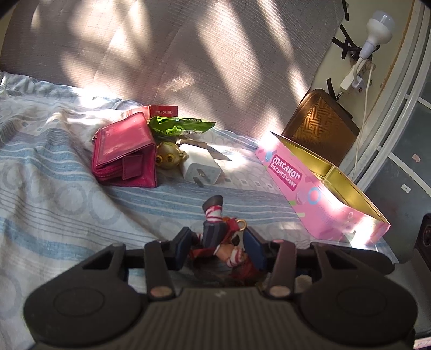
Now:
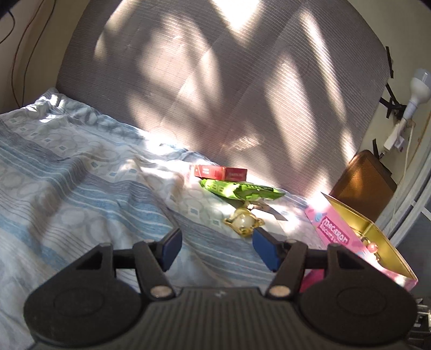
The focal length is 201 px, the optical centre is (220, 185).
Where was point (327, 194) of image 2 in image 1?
[279, 134]
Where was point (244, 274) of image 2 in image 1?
[162, 208]
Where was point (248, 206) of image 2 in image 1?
[176, 141]
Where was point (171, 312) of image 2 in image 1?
on the gripper
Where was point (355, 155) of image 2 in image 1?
[307, 94]
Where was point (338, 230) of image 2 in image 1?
[289, 166]
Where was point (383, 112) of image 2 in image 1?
[338, 52]
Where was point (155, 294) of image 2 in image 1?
on the gripper
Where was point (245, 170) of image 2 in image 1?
[175, 107]
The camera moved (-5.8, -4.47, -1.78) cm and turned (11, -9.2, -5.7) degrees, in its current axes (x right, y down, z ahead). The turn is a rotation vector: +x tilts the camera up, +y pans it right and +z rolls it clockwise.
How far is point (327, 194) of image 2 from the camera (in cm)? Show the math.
Same point in image 1: (279, 134)
Lens distortion: too large to triangulate
Depth ≈ 54.2 cm
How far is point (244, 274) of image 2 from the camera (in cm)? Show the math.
Same point in image 1: (162, 208)
Lens distortion: too large to triangulate
Depth ≈ 21.0 cm
